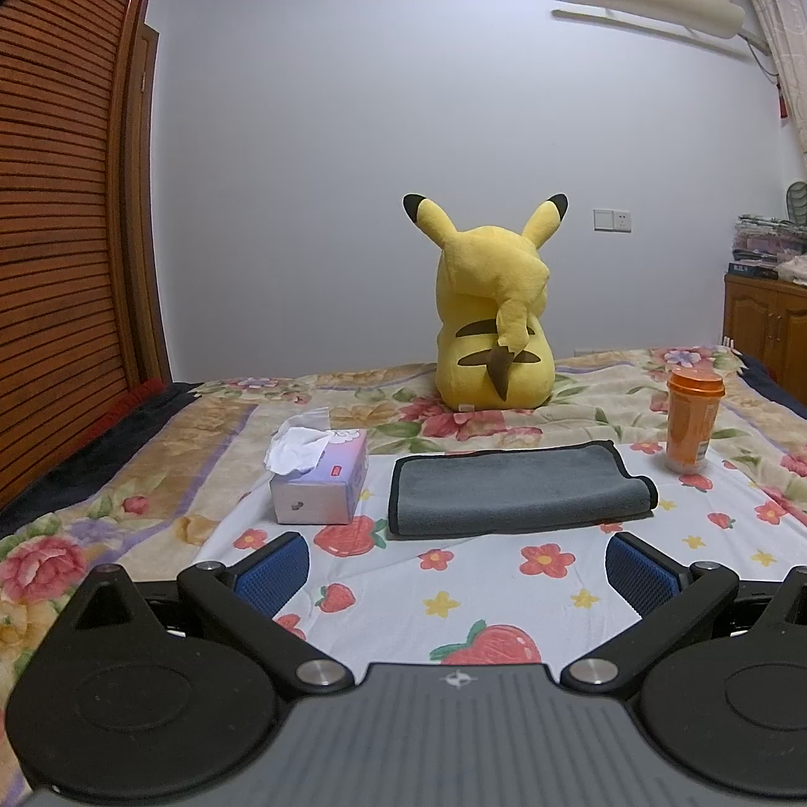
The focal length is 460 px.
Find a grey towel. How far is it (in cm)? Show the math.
Pixel: (572, 486)
Endpoints: (389, 500), (649, 479)
Apparent size = √((649 − 389)² + (500 − 479)²) = 261 px
Physical size ≈ 29.7 cm
Depth = focal length × physical size / apparent size = 460 × 29.7 / 261 = 52.3 cm
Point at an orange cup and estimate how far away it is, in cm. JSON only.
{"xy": [696, 390], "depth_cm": 53.6}
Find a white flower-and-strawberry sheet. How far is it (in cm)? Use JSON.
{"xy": [765, 511], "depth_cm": 47.6}
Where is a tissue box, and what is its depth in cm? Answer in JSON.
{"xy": [323, 494], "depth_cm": 48.4}
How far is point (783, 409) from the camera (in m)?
0.830
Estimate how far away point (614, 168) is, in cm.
162.9
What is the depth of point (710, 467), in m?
0.594
